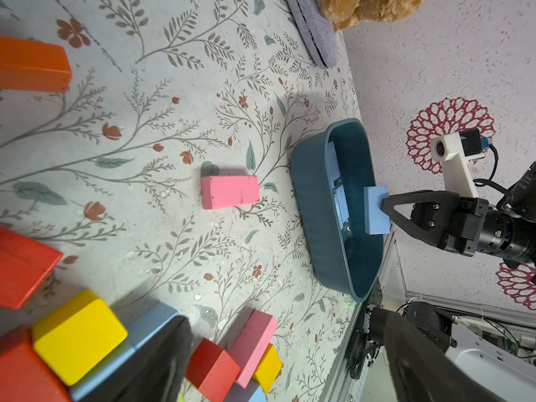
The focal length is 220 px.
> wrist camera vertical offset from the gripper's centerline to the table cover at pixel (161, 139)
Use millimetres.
45 mm up
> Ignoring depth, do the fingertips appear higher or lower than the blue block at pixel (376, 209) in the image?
lower
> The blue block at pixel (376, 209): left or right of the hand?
right
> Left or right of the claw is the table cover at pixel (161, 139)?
left
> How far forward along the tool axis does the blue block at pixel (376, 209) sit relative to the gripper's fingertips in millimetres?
204 mm
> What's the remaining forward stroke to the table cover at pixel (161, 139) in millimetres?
127 mm
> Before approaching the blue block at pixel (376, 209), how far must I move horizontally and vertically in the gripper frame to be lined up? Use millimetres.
114 mm right, 62 mm down
